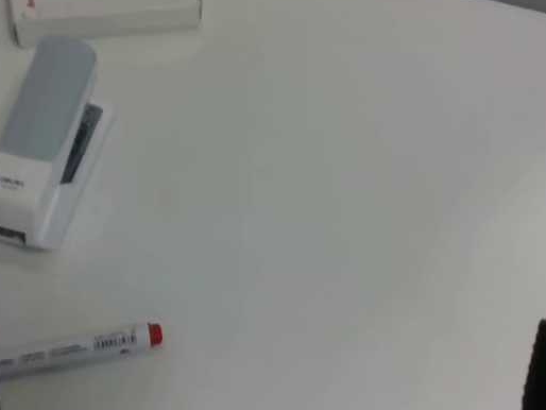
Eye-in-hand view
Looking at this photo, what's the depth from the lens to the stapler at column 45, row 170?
About 40.5 centimetres from the camera.

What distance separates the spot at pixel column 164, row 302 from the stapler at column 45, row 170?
They're about 11.7 centimetres apart.

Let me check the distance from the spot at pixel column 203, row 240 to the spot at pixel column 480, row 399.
21.6 centimetres or so.

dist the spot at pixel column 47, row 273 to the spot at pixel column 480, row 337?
Just about 30.1 centimetres.

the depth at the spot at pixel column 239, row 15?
It's roughly 58.9 centimetres from the lens.

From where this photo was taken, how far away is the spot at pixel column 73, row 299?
I'd estimate 42.7 centimetres.

